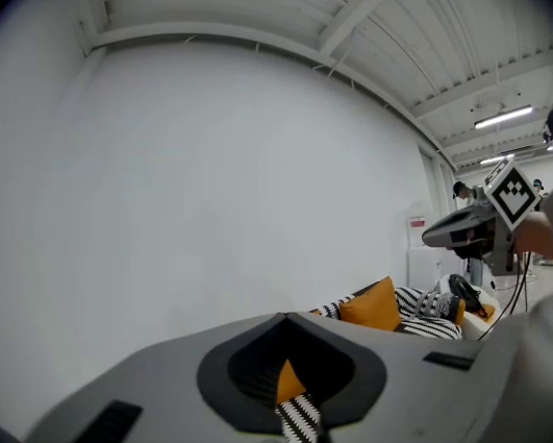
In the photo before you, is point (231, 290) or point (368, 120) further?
point (368, 120)

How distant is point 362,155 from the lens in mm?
1225

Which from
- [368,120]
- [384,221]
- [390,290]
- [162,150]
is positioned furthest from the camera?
[368,120]

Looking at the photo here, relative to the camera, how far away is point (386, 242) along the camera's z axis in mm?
1191

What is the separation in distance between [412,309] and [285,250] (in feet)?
3.538

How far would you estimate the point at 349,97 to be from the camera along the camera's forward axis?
1.348 metres

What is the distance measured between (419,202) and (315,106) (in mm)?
1307

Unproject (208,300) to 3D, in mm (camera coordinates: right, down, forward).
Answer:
(-320, 368, 643)

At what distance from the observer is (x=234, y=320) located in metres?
0.669

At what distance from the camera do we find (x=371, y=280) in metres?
1.059

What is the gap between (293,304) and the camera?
2.609 ft

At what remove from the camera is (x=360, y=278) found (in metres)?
1.018

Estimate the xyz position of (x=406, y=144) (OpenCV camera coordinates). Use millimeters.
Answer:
(1829, -1131, 1734)

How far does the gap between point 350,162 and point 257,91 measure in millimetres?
859

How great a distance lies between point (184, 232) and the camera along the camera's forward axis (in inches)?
25.74

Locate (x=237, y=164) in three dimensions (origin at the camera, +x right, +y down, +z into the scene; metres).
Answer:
(-0.203, -0.307, 0.800)

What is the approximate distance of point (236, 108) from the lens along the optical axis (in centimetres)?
84.6

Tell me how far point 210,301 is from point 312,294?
56.9 cm

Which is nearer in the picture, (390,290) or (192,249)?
(192,249)

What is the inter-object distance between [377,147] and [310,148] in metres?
0.892

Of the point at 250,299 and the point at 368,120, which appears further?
the point at 368,120

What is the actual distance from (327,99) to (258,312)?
5.651ft

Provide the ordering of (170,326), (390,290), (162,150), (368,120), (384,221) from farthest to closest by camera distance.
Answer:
(368,120) → (384,221) → (390,290) → (162,150) → (170,326)
